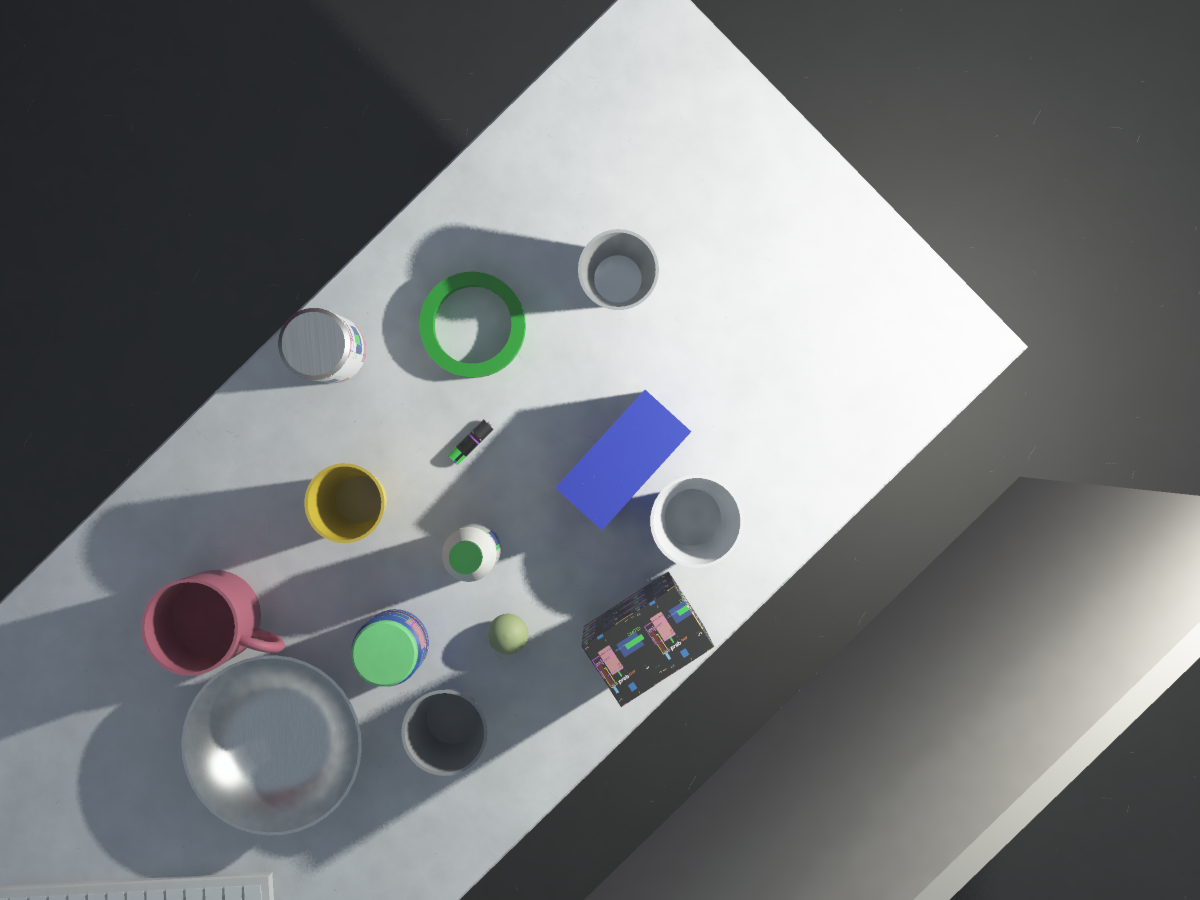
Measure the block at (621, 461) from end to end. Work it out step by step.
True size ≈ 12.3 cm
Edge pixels: (579, 508), (668, 410)
Size in pixels = √((668 − 579)² + (508 − 410)²) = 132 px
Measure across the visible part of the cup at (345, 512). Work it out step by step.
True size ≈ 7.5 cm
Edge pixels: (345, 463), (345, 542)
Size in pixels = 542 − 463 = 79 px
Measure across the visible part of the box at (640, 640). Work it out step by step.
True size ≈ 10.0 cm
Edge pixels: (597, 669), (692, 608)
Size in pixels = √((692 − 597)² + (669 − 608)²) = 113 px
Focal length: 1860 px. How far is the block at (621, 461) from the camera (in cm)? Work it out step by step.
Depth = focal length × true size ÷ size in pixels = 1860 × 12.3 ÷ 132 = 173.3 cm
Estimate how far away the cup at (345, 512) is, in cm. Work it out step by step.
Depth = focal length × true size ÷ size in pixels = 1860 × 7.5 ÷ 79 = 176.6 cm
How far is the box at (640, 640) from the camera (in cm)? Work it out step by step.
Depth = focal length × true size ÷ size in pixels = 1860 × 10.0 ÷ 113 = 164.6 cm
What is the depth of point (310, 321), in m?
1.699
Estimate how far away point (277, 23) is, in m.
2.553
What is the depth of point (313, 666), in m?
1.772
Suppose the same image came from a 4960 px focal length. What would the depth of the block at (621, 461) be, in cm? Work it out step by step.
Depth = focal length × true size ÷ size in pixels = 4960 × 12.3 ÷ 132 = 462.2 cm
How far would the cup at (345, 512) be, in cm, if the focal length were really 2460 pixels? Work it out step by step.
Depth = focal length × true size ÷ size in pixels = 2460 × 7.5 ÷ 79 = 233.5 cm
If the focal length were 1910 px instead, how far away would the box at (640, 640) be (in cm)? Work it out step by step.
Depth = focal length × true size ÷ size in pixels = 1910 × 10.0 ÷ 113 = 169.0 cm
